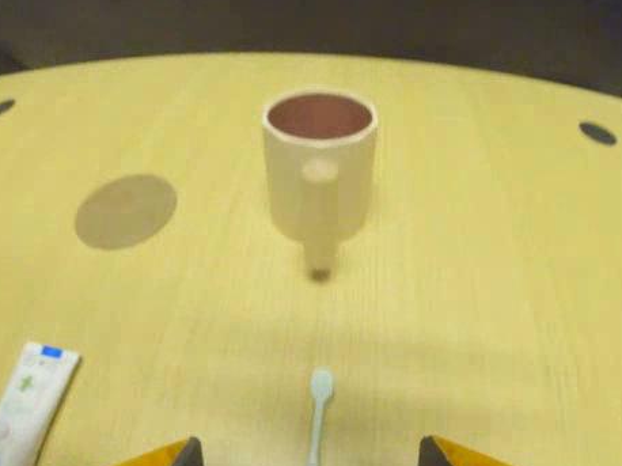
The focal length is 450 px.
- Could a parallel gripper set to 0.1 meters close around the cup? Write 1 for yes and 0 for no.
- 1
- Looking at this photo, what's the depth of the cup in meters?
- Looks like 0.305 meters.
